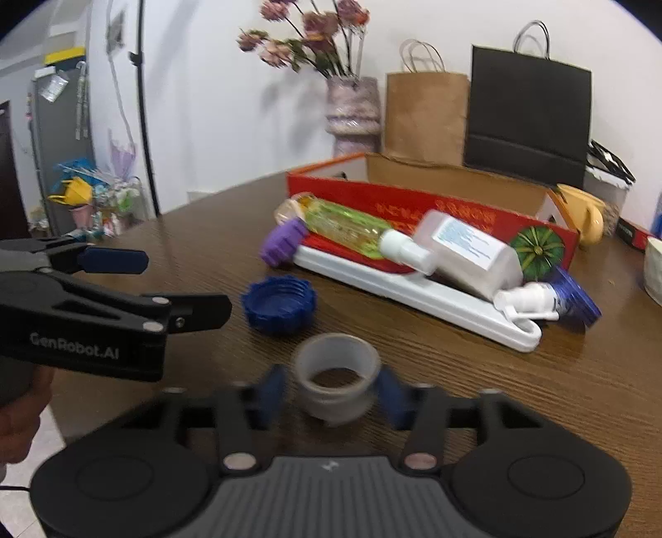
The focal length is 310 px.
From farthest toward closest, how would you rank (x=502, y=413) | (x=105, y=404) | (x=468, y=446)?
(x=105, y=404) → (x=468, y=446) → (x=502, y=413)

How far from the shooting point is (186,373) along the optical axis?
0.187 m

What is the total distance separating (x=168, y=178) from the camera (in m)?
1.323

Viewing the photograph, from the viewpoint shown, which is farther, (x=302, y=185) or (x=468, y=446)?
(x=302, y=185)

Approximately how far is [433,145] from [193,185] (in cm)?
109.2

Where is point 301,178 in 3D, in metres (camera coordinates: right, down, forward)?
(-0.036, -0.139, 0.336)

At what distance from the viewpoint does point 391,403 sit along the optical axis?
4.14 inches

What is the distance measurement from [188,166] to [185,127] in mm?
186

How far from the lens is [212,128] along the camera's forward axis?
1.009 m

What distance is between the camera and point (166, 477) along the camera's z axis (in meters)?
0.046

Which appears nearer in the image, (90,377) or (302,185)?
(90,377)

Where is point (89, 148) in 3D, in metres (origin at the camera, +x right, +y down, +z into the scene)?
(-2.040, -1.258, 1.739)

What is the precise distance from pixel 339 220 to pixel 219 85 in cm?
105.1

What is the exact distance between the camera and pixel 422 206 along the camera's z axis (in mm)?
284

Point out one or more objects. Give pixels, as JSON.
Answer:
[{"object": "grey ring", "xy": [336, 379]}]

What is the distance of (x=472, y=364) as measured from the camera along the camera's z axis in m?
0.189

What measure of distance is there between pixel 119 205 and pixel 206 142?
764 mm

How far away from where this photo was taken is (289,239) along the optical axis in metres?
0.270
